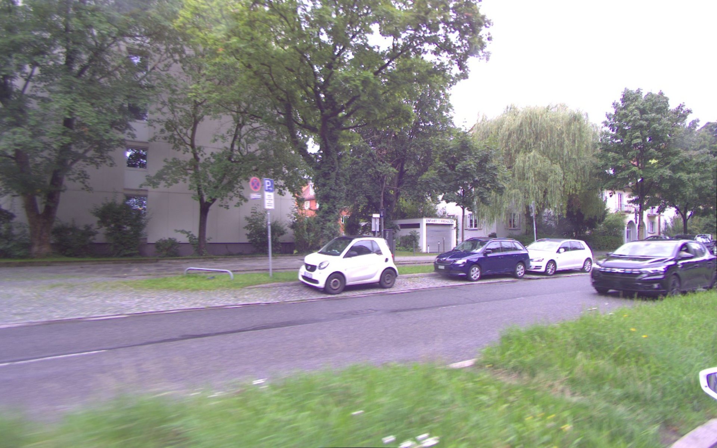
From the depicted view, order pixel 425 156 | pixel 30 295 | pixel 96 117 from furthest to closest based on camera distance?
1. pixel 425 156
2. pixel 96 117
3. pixel 30 295

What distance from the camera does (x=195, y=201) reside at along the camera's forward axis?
20.7 metres

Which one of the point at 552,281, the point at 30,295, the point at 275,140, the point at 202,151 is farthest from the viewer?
the point at 202,151

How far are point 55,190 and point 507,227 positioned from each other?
32423 millimetres

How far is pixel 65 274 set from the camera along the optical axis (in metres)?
11.6

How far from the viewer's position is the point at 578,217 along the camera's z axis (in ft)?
107

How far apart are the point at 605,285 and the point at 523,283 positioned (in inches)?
85.8

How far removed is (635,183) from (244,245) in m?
28.6

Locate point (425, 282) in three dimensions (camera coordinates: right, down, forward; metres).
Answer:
(2.07, 1.73, 11.93)

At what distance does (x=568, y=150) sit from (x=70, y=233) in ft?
103

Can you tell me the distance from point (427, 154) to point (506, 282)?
71.7ft

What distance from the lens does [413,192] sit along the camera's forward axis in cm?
2782

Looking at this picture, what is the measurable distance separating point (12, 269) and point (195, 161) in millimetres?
7956

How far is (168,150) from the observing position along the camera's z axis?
20049mm

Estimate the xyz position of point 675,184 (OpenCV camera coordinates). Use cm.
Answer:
(1996, -259, 2334)

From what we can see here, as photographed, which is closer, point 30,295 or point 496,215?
point 30,295

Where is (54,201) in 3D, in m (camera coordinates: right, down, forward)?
(-13.37, -1.07, 16.04)

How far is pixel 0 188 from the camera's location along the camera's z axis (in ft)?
48.2

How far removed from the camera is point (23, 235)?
18144 millimetres

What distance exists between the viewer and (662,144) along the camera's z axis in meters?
24.5

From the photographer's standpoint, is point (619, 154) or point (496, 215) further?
point (496, 215)

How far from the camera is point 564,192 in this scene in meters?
32.9
